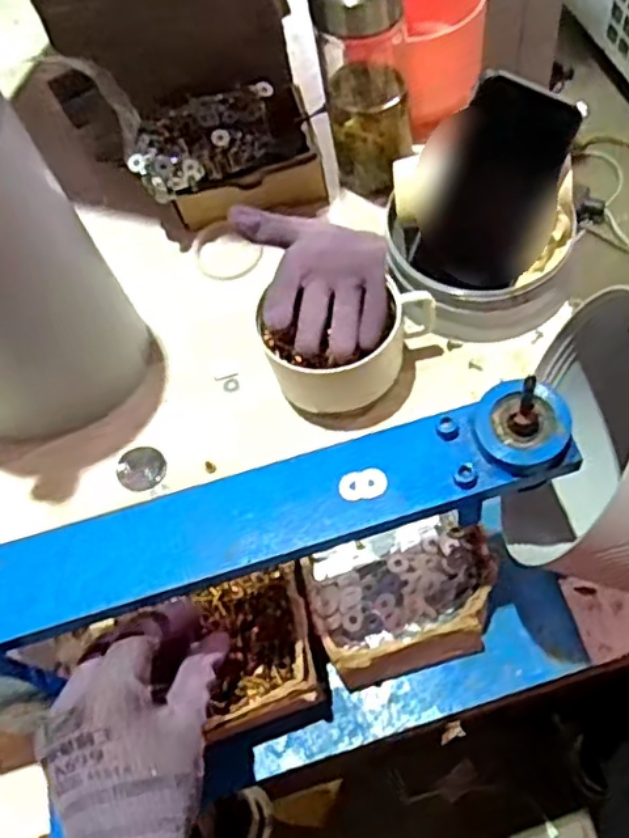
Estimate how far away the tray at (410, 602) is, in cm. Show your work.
Edges: (314, 630), (497, 570)
Real span parallel to the image plane ≈ 12.5 cm
Apparent span = sqrt((497 - 314)^2 + (630 - 570)^2) = 193 px
Focal length ≈ 750 px
Depth = focal length * real span / apparent span = 750 * 12.5 / 193 = 48.6 cm
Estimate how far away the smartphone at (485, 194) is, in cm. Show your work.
Edges: (516, 75), (461, 287)
Real span parallel to the image plane ≈ 17.2 cm
Apparent span = sqrt((516 - 461)^2 + (287 - 75)^2) = 219 px
Depth = focal length * real span / apparent span = 750 * 17.2 / 219 = 58.9 cm
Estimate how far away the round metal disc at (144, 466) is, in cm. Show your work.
Edges: (116, 468), (167, 468)
Real span parallel to the image plane ≈ 4.0 cm
Apparent span = 167 - 116 = 51 px
Depth = focal length * real span / apparent span = 750 * 4.0 / 51 = 58.8 cm
